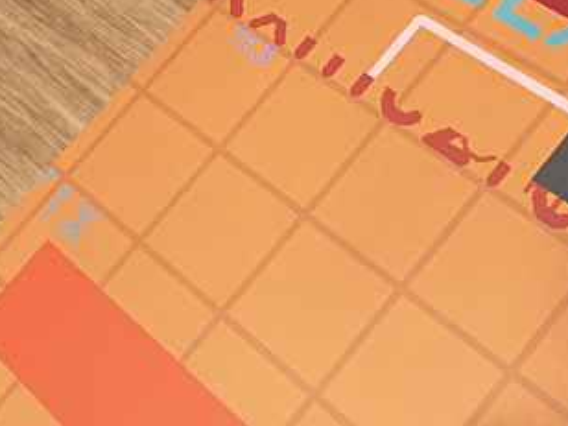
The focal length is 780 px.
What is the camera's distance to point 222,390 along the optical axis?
0.25 meters

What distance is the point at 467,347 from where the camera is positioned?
231 mm

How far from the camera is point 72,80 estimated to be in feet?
4.25

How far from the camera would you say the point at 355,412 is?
23.5cm

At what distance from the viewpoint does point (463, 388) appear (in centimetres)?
22.7

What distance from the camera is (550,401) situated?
0.714 feet

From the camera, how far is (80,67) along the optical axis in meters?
1.30

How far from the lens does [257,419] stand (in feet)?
0.80

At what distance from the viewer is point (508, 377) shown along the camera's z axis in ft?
0.73
